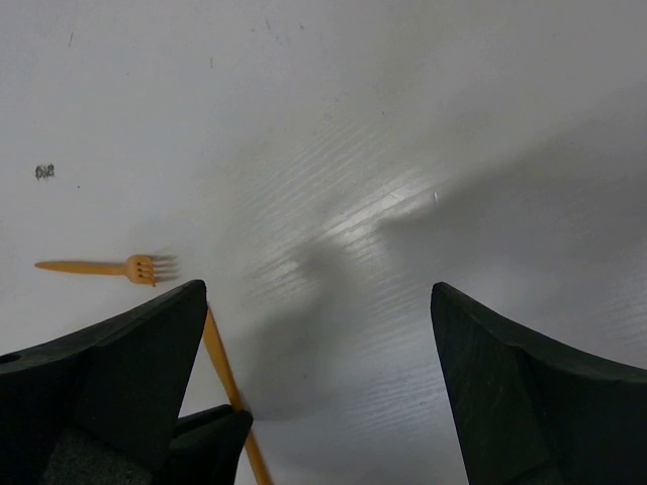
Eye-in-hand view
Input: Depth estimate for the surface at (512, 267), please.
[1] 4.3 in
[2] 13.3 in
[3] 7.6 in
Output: 3
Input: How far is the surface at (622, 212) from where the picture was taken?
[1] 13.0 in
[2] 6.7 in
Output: 2
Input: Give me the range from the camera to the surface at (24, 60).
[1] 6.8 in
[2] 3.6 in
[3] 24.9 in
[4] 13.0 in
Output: 4
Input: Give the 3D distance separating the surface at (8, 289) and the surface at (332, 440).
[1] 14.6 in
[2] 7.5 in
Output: 1
